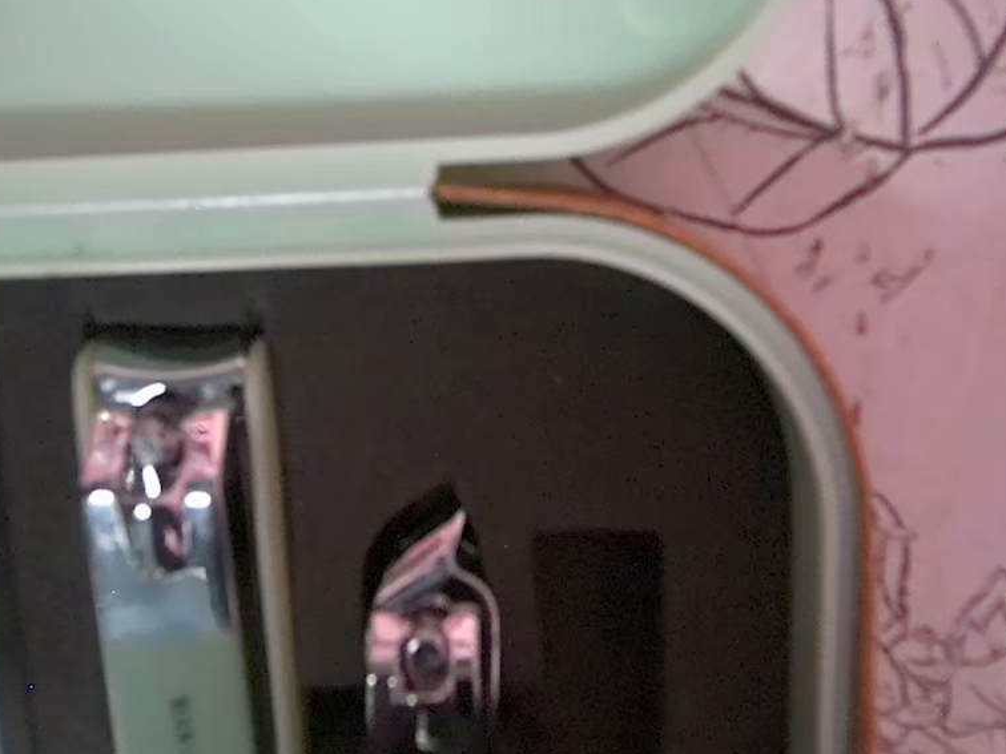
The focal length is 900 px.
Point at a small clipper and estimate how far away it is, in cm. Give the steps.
Position in the image: (180, 520)
Endpoints: (108, 706), (296, 688)
Apparent size = sqrt((296 - 108)^2 + (706 - 688)^2) = 189 px
Actual size ≈ 1.8 cm
Depth = focal length * actual size / apparent size = 900 * 1.8 / 189 = 8.6 cm
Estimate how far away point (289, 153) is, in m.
0.075
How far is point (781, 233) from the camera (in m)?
0.088
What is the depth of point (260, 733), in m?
0.084
